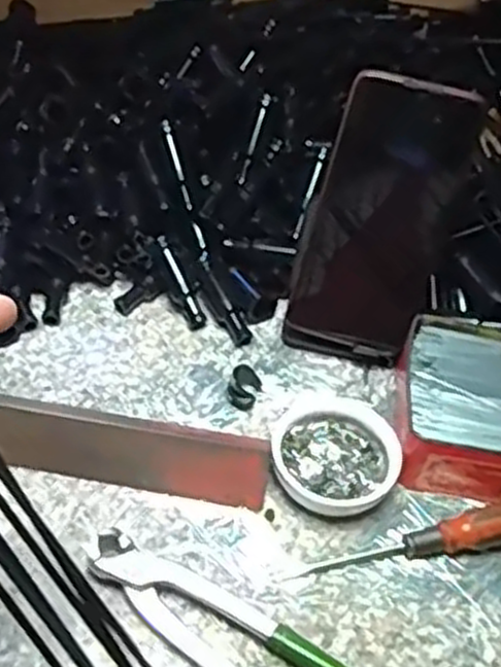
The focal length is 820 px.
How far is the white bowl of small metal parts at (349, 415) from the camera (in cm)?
48.2
